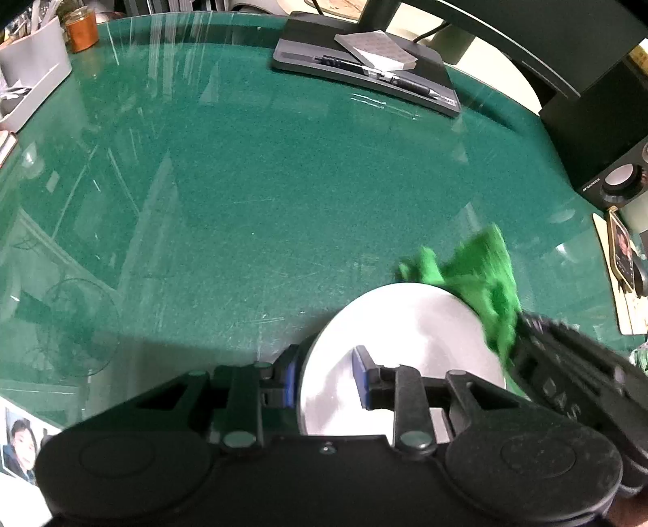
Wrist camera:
Is it the case that the white bowl seen at [409, 324] is closer to the camera than pixel [193, 206]? Reply YES or NO.
Answer:
YES
Distance of the cloth seen at [481, 283] from the lens? Measure in cm. Roughly is fine. Number only.
Answer:
15
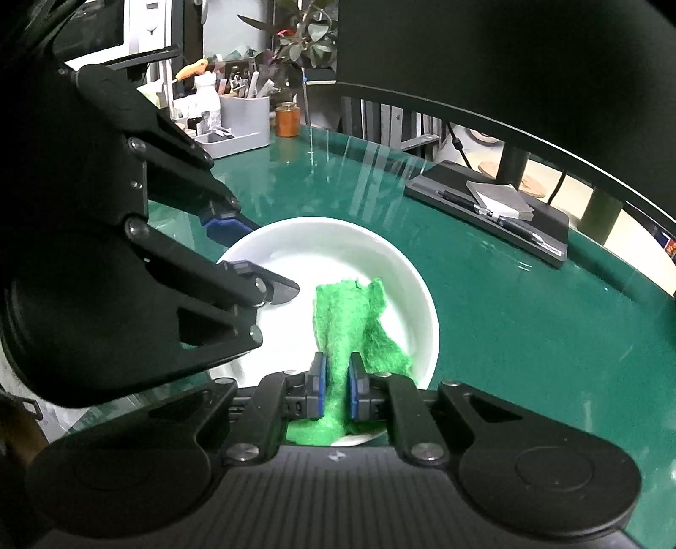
Is it the case that the white bowl seen at [406, 275] is closer to the camera than the green desk seen at [528, 321]? Reply YES or NO.
Answer:
YES
Distance of the green cloth seen at [351, 313] from the lens? Measure in cm. Roughly is fine. Number only.
Answer:
16
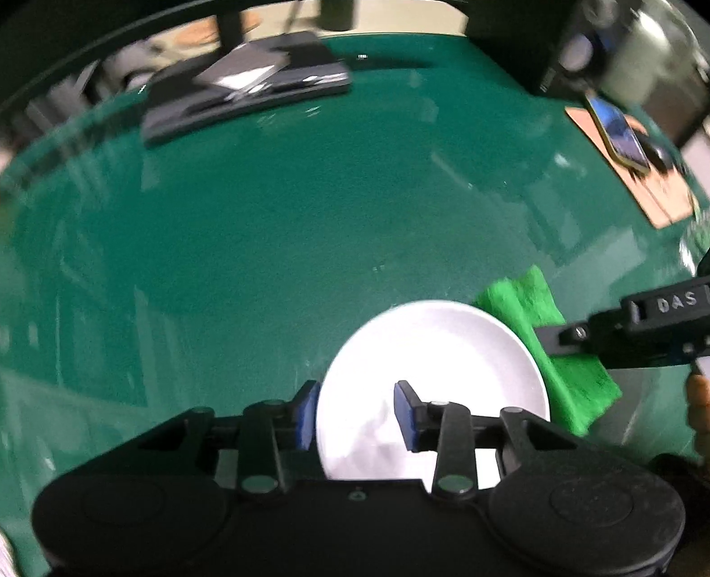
Is it the case that the white bowl seen at [437, 357] is closer to the camera than the phone seen at [619, 132]? Reply YES or NO.
Answer:
YES
Distance of pixel [186, 89] from the lens? Measure in cm. Roughly is fine. Number only.
Answer:
30
